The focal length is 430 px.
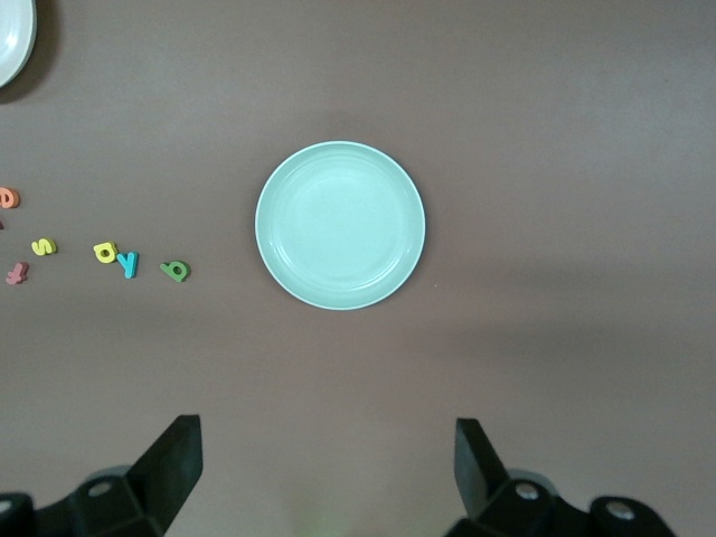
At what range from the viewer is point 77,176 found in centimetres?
52.8

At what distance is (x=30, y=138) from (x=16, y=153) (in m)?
0.028

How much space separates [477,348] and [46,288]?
1.872 feet

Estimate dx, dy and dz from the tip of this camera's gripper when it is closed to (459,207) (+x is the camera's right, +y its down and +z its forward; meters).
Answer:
(0.128, -0.135, 0.354)

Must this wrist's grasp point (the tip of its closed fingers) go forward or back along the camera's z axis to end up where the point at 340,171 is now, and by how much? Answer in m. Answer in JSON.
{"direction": "forward", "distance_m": 0.344}

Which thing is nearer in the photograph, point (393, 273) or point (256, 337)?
point (393, 273)

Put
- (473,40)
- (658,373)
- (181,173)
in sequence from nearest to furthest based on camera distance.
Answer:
(473,40) → (181,173) → (658,373)

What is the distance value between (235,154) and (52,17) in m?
0.251

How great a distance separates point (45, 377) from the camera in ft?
1.962

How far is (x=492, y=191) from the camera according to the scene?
1.678 feet

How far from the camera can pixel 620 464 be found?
59.2cm

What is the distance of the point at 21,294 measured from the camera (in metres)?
0.569

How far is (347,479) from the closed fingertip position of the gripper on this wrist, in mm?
513

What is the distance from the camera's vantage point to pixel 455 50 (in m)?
0.476

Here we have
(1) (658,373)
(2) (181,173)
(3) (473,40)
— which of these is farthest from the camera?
(1) (658,373)

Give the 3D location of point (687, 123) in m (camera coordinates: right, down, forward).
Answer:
(0.369, -0.166, 0.484)

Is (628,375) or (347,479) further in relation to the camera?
(347,479)

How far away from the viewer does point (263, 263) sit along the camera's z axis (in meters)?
0.545

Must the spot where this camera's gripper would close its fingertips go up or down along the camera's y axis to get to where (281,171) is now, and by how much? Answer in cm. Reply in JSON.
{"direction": "up", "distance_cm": 17.2}

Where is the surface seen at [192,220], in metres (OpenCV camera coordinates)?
(-0.208, -0.061, 0.535)

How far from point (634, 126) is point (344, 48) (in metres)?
0.341

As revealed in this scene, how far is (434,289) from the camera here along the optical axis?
21.39 inches

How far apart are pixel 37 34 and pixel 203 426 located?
0.525 m

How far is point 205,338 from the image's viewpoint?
22.59 inches

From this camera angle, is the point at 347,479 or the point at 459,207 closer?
the point at 459,207

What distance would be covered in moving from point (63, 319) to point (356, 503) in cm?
48.2

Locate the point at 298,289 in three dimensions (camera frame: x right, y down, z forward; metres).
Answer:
(-0.077, 0.023, 0.532)
